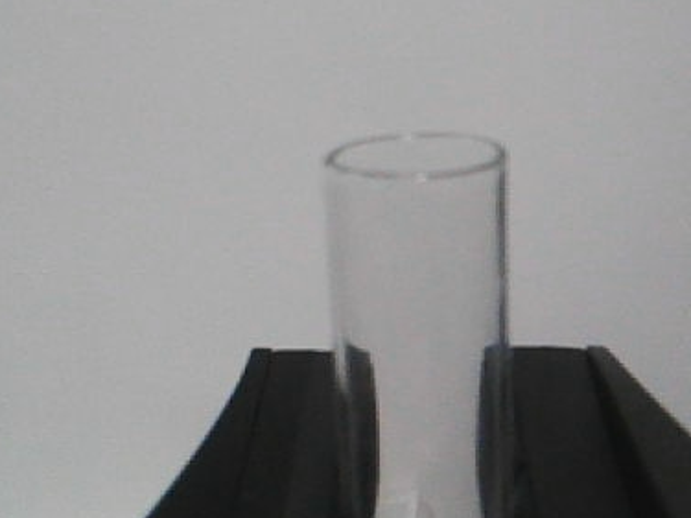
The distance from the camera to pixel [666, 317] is 62.1 cm.
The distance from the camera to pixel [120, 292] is 67.7 cm.
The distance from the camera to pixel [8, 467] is 70.0 cm.
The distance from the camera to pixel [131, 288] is 67.5 cm.
